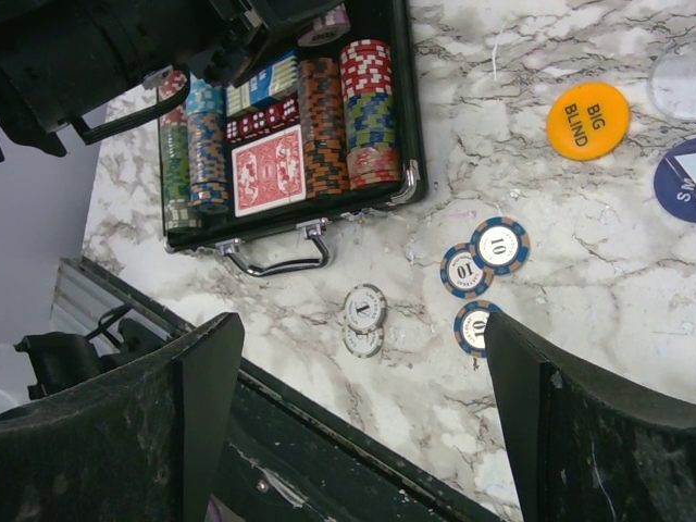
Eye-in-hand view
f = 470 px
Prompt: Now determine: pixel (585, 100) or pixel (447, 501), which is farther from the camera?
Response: Pixel (447, 501)

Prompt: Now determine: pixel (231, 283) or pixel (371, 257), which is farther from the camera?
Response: Pixel (231, 283)

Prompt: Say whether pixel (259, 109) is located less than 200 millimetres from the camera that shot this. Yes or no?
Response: No

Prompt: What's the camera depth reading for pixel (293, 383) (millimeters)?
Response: ~434 millimetres

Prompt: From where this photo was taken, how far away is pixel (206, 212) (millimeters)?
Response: ~477 millimetres

